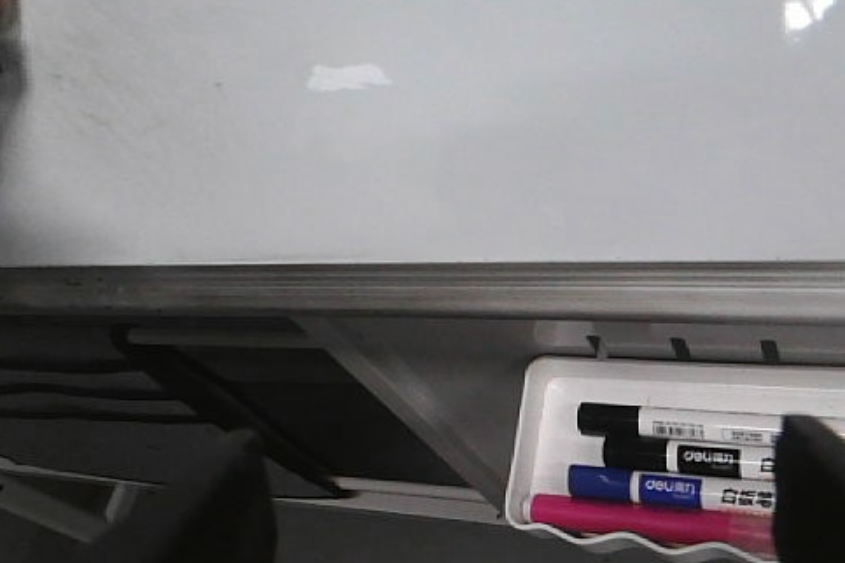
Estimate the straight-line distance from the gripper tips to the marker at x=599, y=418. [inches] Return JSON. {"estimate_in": 12.6}
